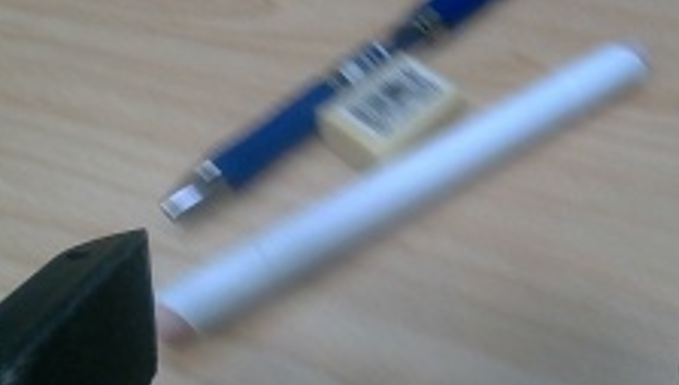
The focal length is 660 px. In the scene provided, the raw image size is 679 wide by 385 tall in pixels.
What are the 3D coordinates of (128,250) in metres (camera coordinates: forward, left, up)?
(0.088, 0.028, -0.008)

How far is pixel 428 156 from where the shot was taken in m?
0.16

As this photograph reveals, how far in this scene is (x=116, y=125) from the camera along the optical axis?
19.0cm

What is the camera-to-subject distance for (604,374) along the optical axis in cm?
13.4

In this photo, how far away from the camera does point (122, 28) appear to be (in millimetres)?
218

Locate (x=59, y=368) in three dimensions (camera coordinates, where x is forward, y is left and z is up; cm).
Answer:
(6.9, 3.0, -1.9)

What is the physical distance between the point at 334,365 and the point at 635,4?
14.9 cm

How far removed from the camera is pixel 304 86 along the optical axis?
19.4 centimetres

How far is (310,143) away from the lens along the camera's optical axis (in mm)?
178

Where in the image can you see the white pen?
[401, 189]

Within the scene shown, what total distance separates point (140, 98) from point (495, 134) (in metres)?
0.10

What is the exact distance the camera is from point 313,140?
0.18m

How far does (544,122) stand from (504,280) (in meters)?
0.05

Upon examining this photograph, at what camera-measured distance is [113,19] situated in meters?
0.22

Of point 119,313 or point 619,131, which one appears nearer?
point 119,313

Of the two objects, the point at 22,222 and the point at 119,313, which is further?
the point at 22,222

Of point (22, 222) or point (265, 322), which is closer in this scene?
point (265, 322)
